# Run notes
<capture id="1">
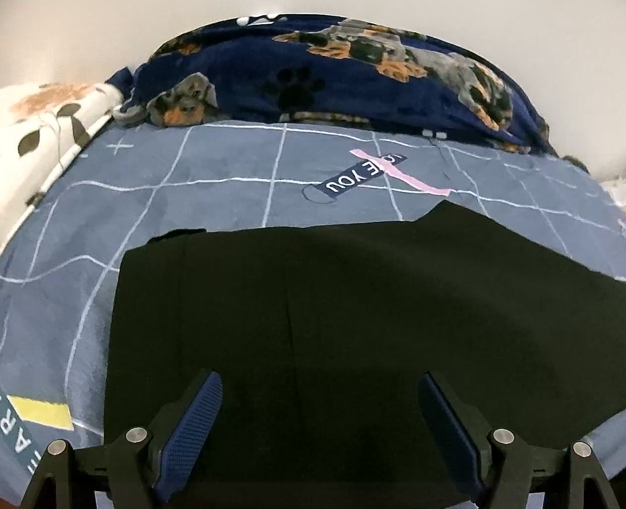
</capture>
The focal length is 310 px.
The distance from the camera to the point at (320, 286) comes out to 184 mm.
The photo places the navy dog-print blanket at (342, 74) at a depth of 379 mm.
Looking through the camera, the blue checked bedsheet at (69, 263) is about 191 mm away.
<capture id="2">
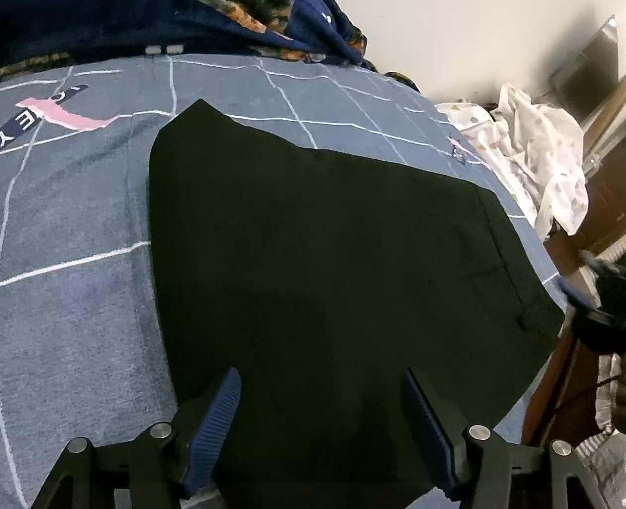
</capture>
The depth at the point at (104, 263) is 128 mm.
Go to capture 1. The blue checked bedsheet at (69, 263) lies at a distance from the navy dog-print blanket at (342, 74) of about 401 mm.
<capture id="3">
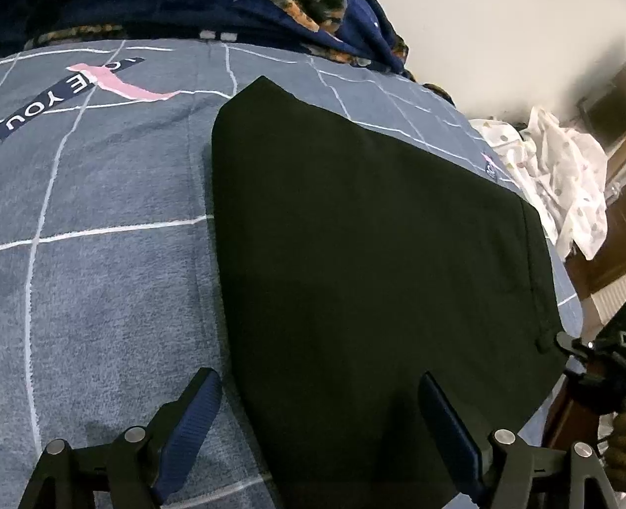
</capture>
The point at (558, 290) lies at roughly 355 mm from the camera.
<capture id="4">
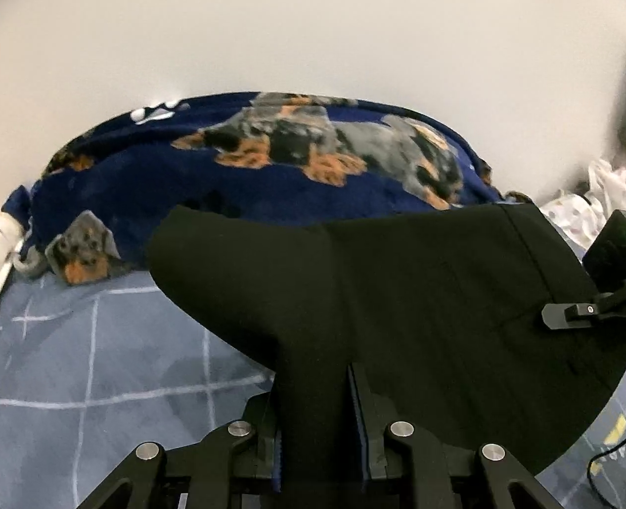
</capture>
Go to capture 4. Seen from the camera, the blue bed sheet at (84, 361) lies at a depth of 218 mm.
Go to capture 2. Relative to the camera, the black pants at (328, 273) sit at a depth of 172 mm.
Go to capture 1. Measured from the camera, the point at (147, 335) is 146 mm away.
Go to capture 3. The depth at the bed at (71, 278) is 103 mm.
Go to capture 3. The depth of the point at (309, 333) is 121 mm.
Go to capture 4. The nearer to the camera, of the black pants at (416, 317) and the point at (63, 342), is the black pants at (416, 317).
